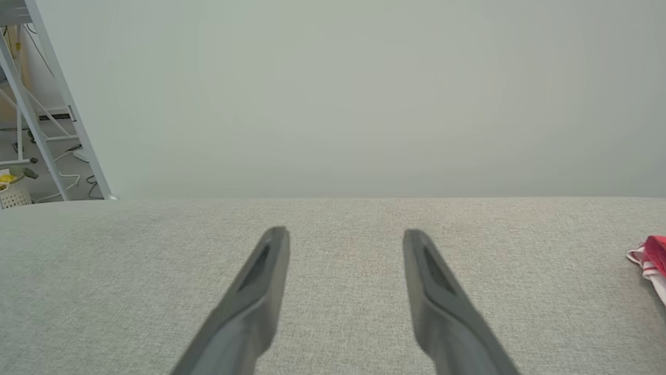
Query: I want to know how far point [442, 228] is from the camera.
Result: Around 40.7 cm
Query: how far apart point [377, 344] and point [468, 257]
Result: Around 13.3 cm
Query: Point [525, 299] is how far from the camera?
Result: Around 29.4 cm
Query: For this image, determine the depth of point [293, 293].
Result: Around 32.6 cm
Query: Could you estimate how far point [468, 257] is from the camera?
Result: Around 35.1 cm
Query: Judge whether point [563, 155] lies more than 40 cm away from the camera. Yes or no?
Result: Yes
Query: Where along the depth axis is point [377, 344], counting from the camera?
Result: Around 26.7 cm
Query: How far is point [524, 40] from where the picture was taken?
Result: Around 56.3 cm
